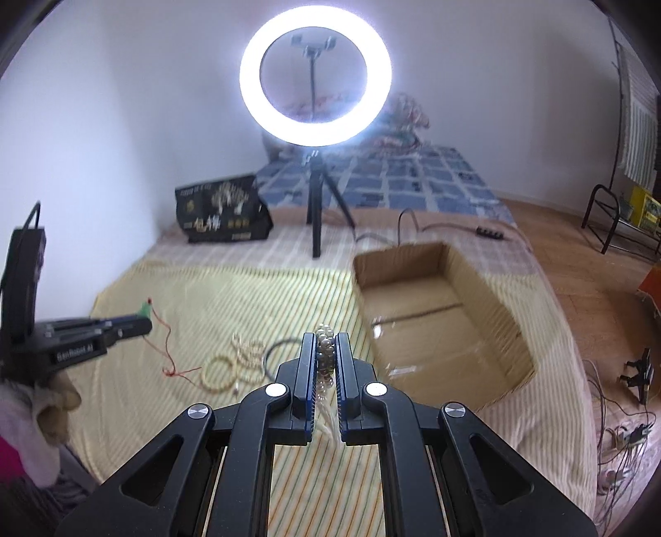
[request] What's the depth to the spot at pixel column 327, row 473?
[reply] about 20.2 centimetres
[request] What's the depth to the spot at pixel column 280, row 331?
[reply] about 35.6 centimetres
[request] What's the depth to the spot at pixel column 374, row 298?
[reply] about 37.8 centimetres
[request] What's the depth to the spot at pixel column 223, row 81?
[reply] about 72.4 centimetres
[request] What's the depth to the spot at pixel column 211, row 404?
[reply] about 27.1 centimetres
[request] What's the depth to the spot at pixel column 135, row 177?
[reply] about 50.4 centimetres
